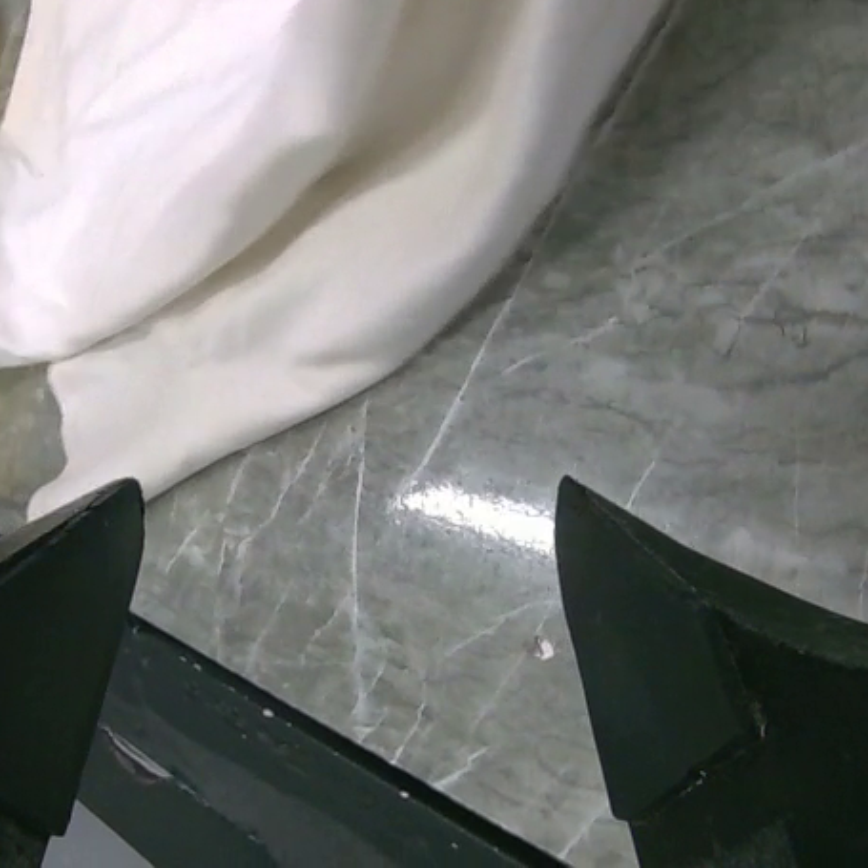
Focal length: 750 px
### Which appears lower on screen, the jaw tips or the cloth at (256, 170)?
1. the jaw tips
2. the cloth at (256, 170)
1

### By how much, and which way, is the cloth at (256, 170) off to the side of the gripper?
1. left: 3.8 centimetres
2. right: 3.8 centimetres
1

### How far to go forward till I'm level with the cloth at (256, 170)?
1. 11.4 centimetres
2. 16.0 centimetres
2

